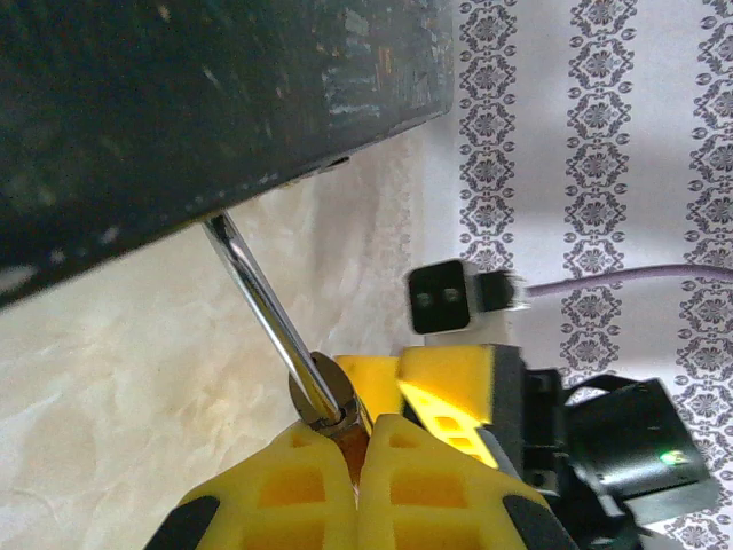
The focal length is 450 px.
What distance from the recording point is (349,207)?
314 millimetres

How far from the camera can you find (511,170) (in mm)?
588

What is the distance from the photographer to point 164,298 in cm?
14.9

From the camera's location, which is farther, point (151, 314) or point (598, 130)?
point (598, 130)

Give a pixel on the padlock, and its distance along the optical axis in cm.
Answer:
[318,395], 8.6 cm

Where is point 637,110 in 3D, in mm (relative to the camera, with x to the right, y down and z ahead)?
(333, -201, 534)

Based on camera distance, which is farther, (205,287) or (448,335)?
(448,335)

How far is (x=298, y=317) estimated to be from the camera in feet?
0.796

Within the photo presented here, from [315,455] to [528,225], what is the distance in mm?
574

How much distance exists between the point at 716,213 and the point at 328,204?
501 mm

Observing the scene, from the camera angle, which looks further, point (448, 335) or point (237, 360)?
point (448, 335)

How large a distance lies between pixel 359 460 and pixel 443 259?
0.572m

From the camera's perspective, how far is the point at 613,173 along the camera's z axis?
21.67 inches

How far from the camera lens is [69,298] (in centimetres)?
11.7

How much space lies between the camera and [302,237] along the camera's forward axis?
246mm

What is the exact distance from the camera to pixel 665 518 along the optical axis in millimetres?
252

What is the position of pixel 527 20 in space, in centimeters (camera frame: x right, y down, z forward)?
(21.1, -32.4, 55.8)

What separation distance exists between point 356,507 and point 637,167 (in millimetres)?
610
